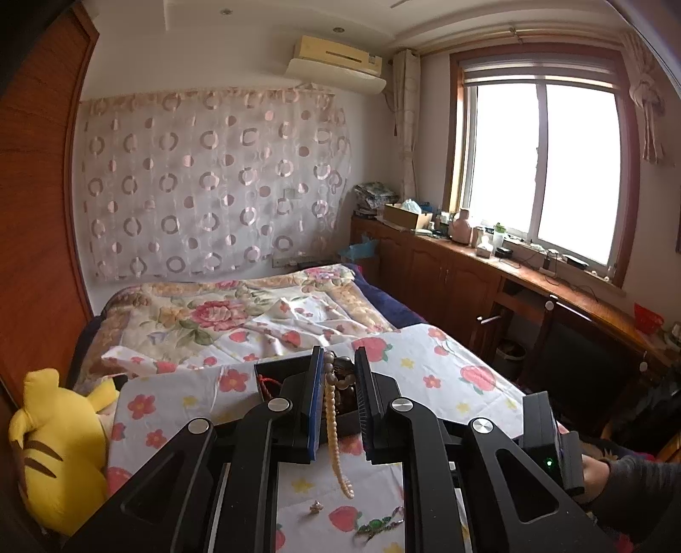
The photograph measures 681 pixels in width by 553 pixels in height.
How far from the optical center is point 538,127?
116.9 cm

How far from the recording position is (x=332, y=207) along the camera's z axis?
223.1 centimetres

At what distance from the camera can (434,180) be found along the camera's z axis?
77.80 inches

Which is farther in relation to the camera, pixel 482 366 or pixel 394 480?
pixel 482 366

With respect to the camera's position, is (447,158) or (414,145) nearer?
(447,158)

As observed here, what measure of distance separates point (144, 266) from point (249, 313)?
4.215ft

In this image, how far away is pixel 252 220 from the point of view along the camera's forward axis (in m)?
1.963

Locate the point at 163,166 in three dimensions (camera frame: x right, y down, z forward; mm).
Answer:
(-1285, -893, 1433)

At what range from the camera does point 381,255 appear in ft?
6.932

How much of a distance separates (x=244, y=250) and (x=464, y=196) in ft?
6.193

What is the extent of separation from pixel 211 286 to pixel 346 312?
74.7 centimetres

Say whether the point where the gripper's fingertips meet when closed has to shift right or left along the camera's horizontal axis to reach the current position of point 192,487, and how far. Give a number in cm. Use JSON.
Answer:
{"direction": "left", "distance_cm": 3.5}

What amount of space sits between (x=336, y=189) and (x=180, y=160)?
4.387ft

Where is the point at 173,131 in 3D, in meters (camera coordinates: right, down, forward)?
(-1.208, -1.149, 1.359)

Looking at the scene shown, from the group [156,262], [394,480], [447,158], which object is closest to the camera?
[394,480]

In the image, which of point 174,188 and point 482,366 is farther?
point 174,188

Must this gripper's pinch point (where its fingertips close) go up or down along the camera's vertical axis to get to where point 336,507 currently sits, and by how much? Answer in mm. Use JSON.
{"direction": "down", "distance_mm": 212}

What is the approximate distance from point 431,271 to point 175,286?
1.571 m

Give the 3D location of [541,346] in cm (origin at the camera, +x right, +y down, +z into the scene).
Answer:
(70.4, 20.0, 70.0)

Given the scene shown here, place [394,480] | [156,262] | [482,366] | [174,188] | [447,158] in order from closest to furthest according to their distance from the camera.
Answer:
[394,480] → [482,366] → [174,188] → [156,262] → [447,158]

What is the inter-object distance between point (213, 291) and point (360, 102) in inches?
80.25

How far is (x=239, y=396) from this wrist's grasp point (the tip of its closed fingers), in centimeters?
31.3

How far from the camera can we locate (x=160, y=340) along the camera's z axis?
82.3 centimetres

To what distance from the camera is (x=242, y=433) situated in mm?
64

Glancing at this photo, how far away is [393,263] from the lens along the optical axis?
1.995 metres

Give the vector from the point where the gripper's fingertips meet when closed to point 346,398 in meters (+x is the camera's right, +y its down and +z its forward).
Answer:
(0.007, 0.080, 0.130)

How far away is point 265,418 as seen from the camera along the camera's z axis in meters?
0.072
